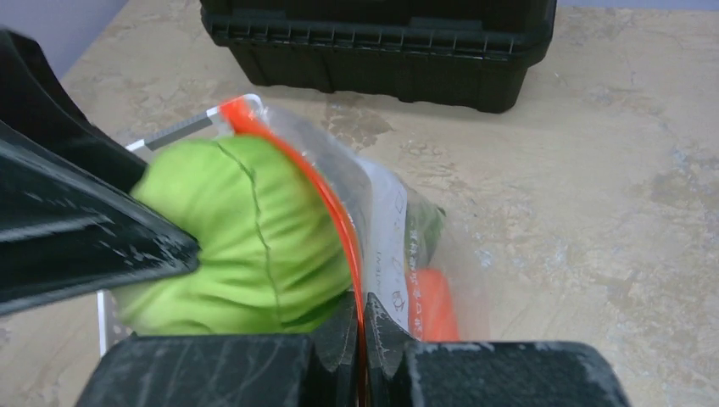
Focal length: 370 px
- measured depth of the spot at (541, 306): 35.5 centimetres
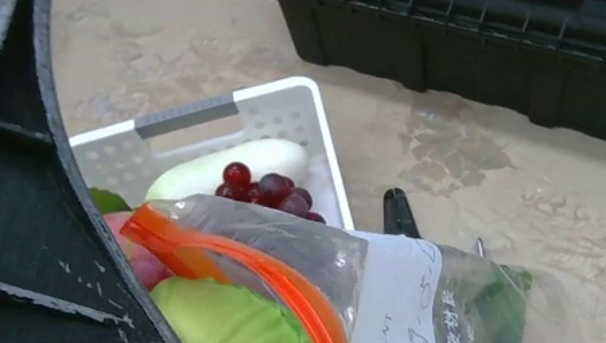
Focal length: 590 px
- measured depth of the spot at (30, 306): 14.3 centimetres
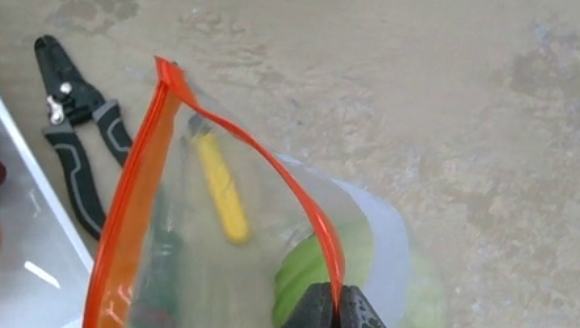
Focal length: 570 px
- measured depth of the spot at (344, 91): 45.3 centimetres
